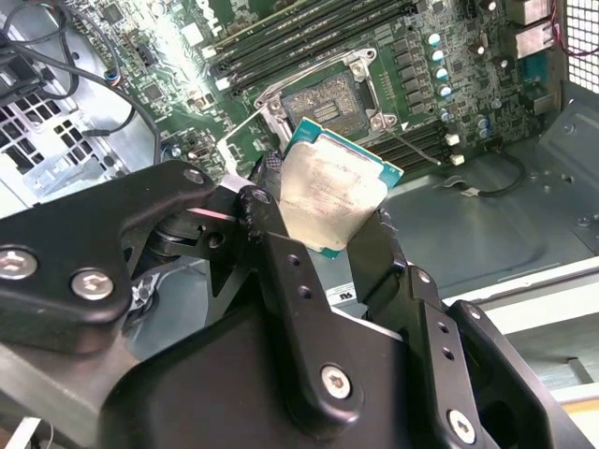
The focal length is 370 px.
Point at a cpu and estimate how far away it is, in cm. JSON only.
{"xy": [333, 191], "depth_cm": 14.2}
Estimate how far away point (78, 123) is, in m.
0.324
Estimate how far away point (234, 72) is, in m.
0.283
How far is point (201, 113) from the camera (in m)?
0.308
